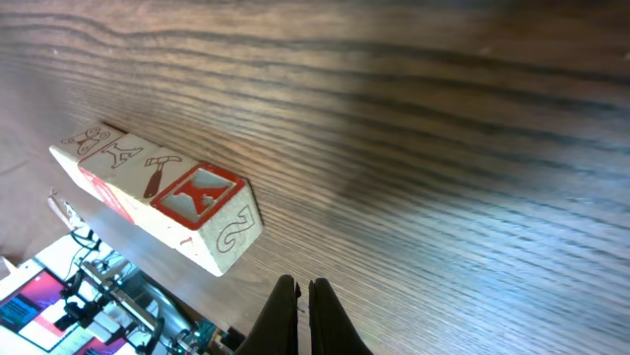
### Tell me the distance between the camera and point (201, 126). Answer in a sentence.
The camera is 12.4 centimeters from point (201, 126).

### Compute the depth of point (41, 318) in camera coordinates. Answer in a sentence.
The depth is 222.4 centimeters.

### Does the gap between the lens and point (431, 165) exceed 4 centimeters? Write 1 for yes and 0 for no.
1

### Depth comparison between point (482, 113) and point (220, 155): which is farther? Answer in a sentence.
Point (220, 155) is further away.

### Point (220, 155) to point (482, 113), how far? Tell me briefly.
roughly 9.8 centimeters

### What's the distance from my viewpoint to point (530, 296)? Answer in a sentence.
It's about 8.3 centimeters away.

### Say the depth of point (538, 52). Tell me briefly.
Looks like 5.0 centimeters.

